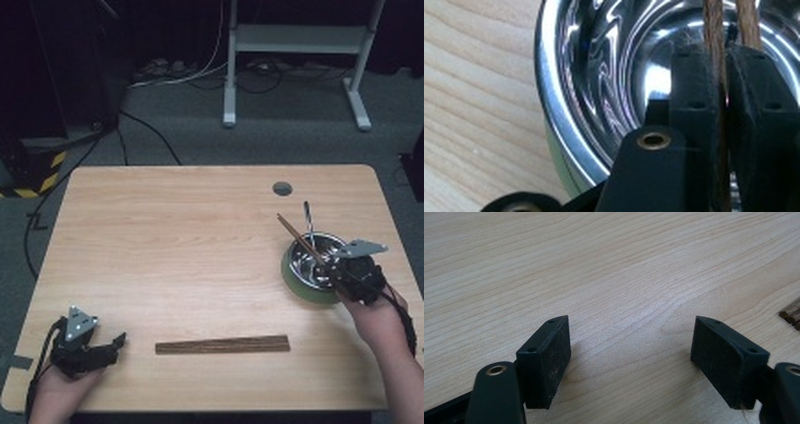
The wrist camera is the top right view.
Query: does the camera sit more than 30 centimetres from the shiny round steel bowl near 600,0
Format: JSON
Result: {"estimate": false}
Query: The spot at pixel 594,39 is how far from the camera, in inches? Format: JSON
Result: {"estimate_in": 5.7}
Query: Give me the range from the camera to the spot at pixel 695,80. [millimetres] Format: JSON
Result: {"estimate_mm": 87}
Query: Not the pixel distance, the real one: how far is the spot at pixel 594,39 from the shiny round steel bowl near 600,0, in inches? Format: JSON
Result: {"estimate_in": 0.6}
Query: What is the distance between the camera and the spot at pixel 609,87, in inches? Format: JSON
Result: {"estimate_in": 5.9}
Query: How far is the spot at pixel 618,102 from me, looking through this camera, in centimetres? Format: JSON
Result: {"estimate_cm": 15.4}
